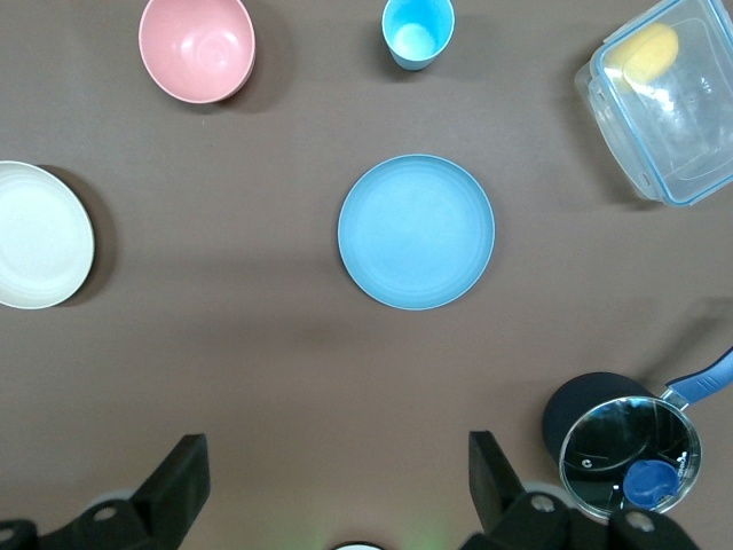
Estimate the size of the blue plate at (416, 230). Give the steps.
Real size ≈ 20.6 cm
Opposite edges: (337, 232), (495, 232)
Apparent size = 495 - 337 = 158 px
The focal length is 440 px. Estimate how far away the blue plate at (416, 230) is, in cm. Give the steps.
Depth = focal length × real size / apparent size = 440 × 20.6 / 158 = 57.4 cm
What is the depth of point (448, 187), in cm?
57.5
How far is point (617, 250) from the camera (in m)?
0.583
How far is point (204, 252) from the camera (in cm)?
60.8
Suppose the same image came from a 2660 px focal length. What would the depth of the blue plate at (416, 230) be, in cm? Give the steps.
Depth = focal length × real size / apparent size = 2660 × 20.6 / 158 = 346.8 cm
